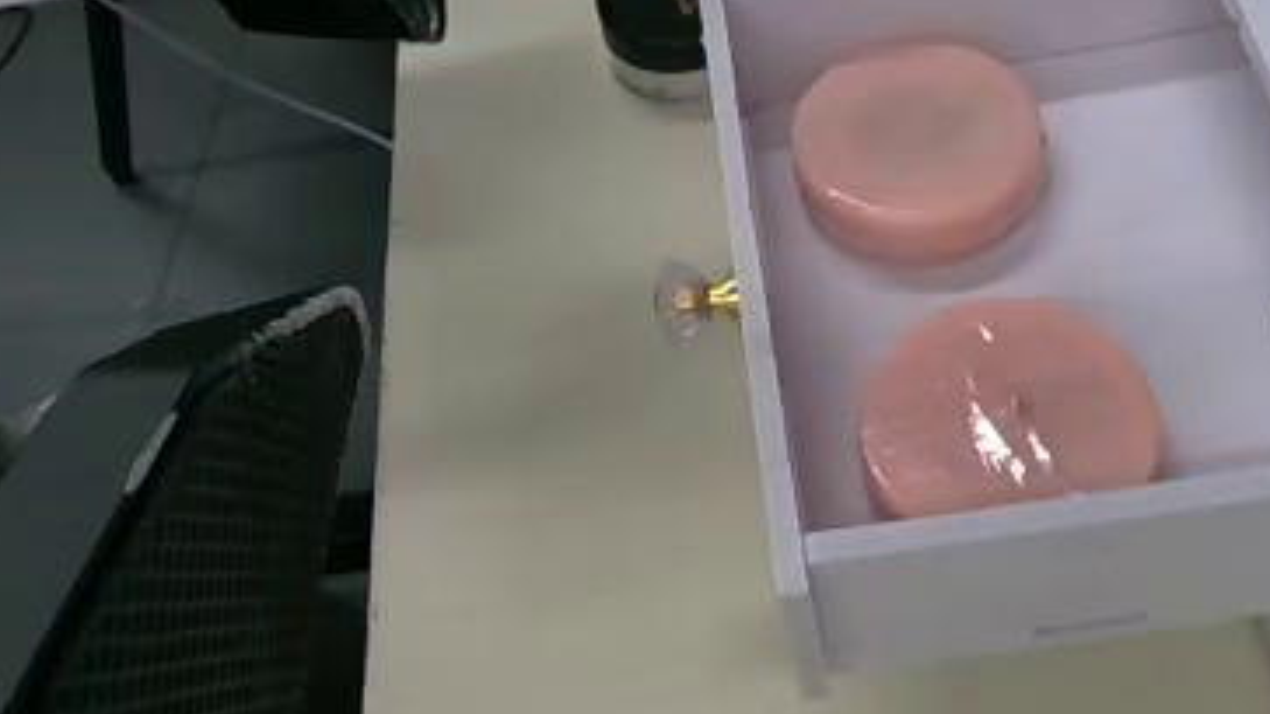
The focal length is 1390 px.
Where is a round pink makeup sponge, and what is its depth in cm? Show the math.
Pixel: (1005, 404)
Edges: (861, 422), (1145, 381)
Size in pixels = sqrt((1145 - 861)**2 + (422 - 381)**2) = 287 px
True size ~ 5.3 cm
Distance from the camera = focal length * true size / size in pixels = 1390 * 5.3 / 287 = 25.7 cm
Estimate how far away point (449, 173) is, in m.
0.426
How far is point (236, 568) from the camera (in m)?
0.077
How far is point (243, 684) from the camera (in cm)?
7.6
